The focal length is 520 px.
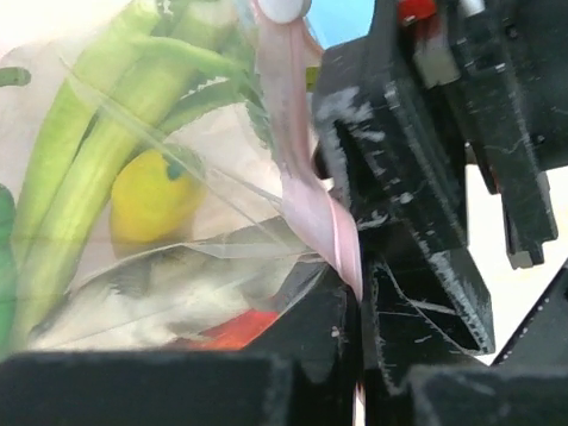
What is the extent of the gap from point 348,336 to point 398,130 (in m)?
0.038

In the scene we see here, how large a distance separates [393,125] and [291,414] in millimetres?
68

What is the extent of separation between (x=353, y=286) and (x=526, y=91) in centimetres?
6.5

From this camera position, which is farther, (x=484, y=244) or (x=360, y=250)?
(x=484, y=244)

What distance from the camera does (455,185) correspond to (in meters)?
0.115

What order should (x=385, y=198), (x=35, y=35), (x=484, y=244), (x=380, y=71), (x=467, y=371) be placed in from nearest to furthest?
(x=467, y=371) → (x=380, y=71) → (x=385, y=198) → (x=35, y=35) → (x=484, y=244)

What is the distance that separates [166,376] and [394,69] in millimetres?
74

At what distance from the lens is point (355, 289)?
113 millimetres

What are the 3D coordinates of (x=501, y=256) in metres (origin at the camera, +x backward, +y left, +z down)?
(-0.426, -0.189, 0.038)

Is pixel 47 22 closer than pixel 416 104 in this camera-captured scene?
No

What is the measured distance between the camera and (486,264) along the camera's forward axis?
16.59 inches

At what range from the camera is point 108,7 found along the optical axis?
14.52 inches

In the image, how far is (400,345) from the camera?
0.267ft

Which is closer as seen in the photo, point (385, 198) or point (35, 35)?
point (385, 198)

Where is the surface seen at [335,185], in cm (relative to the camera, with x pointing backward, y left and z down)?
(-11.3, -1.1, -0.6)

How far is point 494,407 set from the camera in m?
0.031

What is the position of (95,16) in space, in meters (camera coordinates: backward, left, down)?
(-0.366, 0.127, -0.135)

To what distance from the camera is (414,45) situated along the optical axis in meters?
0.105

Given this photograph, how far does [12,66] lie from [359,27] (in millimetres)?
246

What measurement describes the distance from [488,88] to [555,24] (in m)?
0.030

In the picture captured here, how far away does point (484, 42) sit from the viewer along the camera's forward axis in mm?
101

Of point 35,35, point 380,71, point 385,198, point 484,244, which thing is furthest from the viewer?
point 484,244

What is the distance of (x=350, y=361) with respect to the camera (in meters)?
0.082
